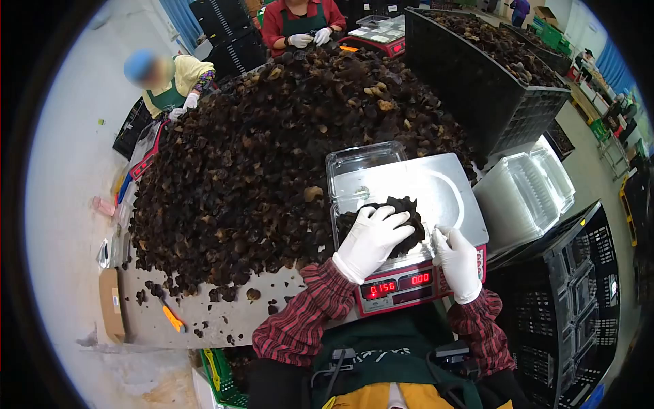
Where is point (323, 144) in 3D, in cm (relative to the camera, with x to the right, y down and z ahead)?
(-5.8, -18.4, 52.0)

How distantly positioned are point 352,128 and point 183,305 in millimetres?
779

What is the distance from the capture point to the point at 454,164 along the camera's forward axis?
0.424 meters

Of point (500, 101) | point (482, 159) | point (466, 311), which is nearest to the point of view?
point (466, 311)

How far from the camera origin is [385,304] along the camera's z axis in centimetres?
40.6

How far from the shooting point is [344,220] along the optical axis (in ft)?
1.212

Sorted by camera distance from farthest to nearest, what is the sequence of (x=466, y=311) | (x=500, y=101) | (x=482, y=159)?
1. (x=482, y=159)
2. (x=500, y=101)
3. (x=466, y=311)

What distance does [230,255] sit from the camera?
522mm

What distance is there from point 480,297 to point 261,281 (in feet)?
1.657

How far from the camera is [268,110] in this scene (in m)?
0.476

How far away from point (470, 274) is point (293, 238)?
1.294 ft

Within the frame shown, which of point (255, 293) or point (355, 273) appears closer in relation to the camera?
point (355, 273)

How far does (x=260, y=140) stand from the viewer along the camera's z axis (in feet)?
1.655

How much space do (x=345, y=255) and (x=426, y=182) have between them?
239 millimetres

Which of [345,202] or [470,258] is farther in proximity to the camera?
[345,202]

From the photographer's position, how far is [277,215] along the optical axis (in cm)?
52.7

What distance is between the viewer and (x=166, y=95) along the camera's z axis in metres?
0.801

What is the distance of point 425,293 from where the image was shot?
398mm

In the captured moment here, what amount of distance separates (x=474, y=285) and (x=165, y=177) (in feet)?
2.691

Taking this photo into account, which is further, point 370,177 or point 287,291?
point 287,291

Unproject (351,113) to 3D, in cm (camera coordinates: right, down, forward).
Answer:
(1.5, -25.2, 47.5)

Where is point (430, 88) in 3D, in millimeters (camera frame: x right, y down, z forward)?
(291, -437, 582)

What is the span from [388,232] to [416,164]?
20.2 centimetres
